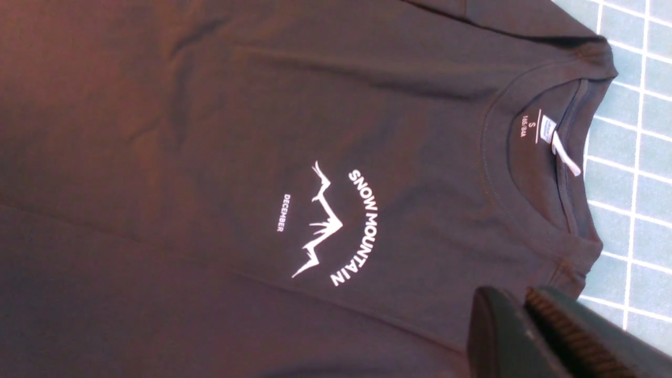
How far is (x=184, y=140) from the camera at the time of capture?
347 mm

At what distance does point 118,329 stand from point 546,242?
30.9 centimetres

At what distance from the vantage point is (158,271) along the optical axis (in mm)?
325

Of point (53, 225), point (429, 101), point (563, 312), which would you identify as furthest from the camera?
point (429, 101)

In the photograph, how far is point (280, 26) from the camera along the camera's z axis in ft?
1.235

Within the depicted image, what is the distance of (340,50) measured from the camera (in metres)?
0.379

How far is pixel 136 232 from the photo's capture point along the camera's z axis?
0.328 metres

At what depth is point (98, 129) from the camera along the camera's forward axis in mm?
341

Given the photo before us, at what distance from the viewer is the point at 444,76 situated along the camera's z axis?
1.262 ft

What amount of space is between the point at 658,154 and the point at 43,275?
472 mm

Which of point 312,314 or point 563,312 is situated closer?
point 563,312

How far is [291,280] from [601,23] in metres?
0.346

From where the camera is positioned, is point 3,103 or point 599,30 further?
point 599,30

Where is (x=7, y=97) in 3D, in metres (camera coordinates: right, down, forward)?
(-0.239, -0.071, 0.338)

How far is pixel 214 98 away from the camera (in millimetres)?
357

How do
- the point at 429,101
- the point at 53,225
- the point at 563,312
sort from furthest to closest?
the point at 429,101 → the point at 53,225 → the point at 563,312

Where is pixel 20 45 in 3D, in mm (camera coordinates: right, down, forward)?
(-237, -112, 348)

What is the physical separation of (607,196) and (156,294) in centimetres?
34.7

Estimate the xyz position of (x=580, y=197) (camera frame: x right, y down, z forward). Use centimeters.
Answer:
(18.1, 0.0, 36.8)

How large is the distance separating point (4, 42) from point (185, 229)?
0.640 feet

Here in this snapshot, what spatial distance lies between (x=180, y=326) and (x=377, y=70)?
9.38 inches

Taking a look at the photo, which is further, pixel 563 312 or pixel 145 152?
pixel 145 152

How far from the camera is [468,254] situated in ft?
1.158
